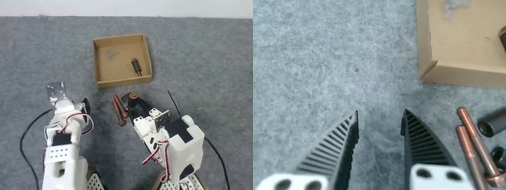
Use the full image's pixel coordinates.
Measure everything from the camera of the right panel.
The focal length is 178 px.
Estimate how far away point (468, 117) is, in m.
0.174
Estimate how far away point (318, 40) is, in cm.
19.5
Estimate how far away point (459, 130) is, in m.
0.172
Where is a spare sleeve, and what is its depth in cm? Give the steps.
Location: (492, 123)
Edge pixels: (490, 113), (498, 132)
Size in pixels = sqrt((498 - 490)^2 + (132 - 113)^2) = 21 px
Real size: about 2.1 cm
Depth = focal length * real size / size in pixels = 178 * 2.1 / 21 = 17.8 cm
